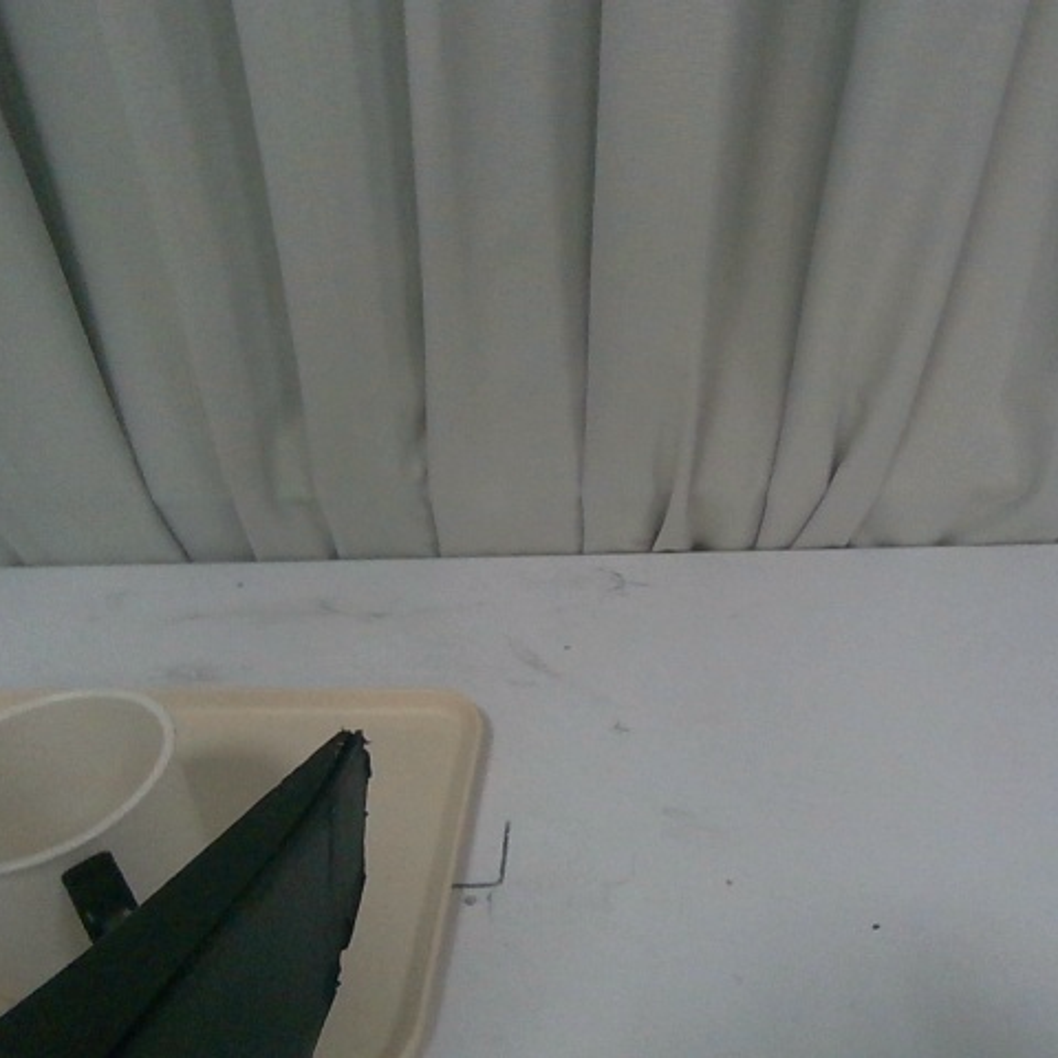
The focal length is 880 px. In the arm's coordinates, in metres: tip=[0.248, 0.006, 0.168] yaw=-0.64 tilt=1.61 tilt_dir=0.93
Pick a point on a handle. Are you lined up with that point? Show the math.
Handle: at (100, 895)
Going straight down, the gripper lands: below the picture
Error right in the picture ≈ -0.188 m
Error up in the picture ≈ 0.129 m
Picture right, in the arm's axes = (cos(yaw), sin(yaw)) = (cos(-0.64), sin(-0.64)) = (0.802, -0.597)
Picture up, in the arm's axes = (-sin(yaw), cos(yaw)) = (0.597, 0.802)
Move = error right × picture right + error up × picture up = -0.188 × (0.802, -0.597) + 0.129 × (0.597, 0.802) = (-0.074, 0.216) m
New position = tip + move = (0.248, 0.006) + (-0.074, 0.216) = (0.174, 0.222) m
Distance to move = √((-0.074)² + 0.216²) = 0.228 m
Lined up (within 0.02 m)? 0.228 ≥ 0.02, so no
